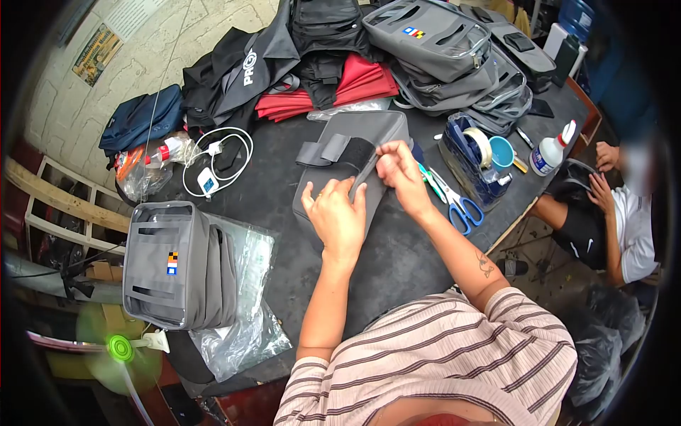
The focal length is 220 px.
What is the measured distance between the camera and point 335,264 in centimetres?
29.7

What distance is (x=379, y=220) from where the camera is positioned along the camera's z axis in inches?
19.23

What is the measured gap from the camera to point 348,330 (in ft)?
1.430

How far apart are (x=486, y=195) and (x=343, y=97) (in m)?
0.434

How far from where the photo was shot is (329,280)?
0.304 metres

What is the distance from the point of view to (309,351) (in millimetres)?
310

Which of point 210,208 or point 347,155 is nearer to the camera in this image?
point 347,155

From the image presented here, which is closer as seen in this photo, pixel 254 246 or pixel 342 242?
pixel 342 242

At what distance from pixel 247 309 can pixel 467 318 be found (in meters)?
0.480

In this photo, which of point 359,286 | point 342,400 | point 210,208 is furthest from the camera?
point 210,208

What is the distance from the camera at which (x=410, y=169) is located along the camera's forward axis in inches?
11.50

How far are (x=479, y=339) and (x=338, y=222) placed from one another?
0.231m

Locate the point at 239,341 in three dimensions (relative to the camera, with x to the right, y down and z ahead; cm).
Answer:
(-25.0, 33.6, 45.3)

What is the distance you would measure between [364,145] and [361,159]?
0.024m

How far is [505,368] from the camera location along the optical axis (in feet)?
0.393

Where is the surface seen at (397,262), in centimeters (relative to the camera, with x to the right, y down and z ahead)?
(13.4, 11.0, 45.1)

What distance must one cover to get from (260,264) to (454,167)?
52.6 centimetres

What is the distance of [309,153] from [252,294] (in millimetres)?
365

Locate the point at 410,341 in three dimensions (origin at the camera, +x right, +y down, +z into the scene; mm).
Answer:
(93, 163, 229)

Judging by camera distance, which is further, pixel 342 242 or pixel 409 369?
pixel 342 242

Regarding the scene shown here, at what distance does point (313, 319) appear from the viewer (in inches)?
12.69

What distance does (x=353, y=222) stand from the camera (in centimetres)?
29.2

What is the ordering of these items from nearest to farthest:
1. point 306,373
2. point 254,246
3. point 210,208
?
point 306,373
point 254,246
point 210,208
